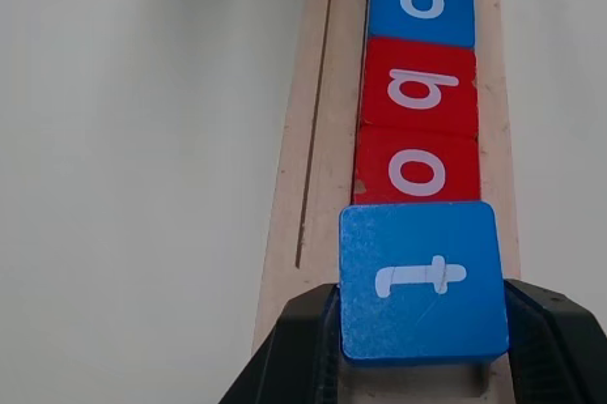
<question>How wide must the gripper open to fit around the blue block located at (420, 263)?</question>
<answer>3.0 centimeters</answer>
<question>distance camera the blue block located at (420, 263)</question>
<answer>9.7 centimeters</answer>
